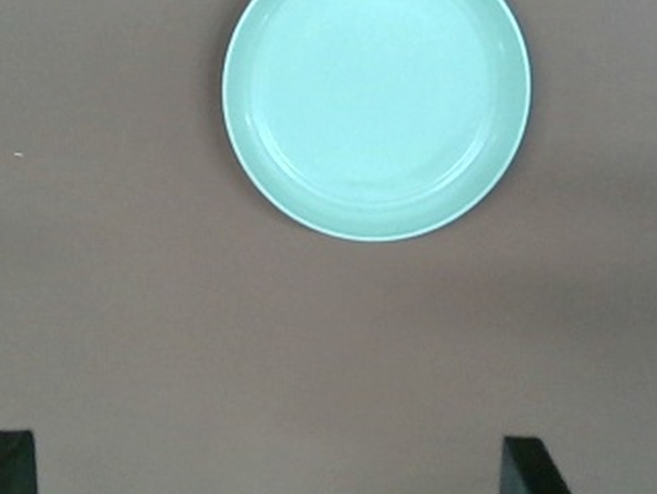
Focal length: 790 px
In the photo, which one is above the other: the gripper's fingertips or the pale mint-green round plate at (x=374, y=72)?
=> the pale mint-green round plate at (x=374, y=72)
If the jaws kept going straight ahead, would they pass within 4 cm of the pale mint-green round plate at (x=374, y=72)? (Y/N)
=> N
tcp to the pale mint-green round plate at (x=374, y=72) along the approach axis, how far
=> 37.4 cm
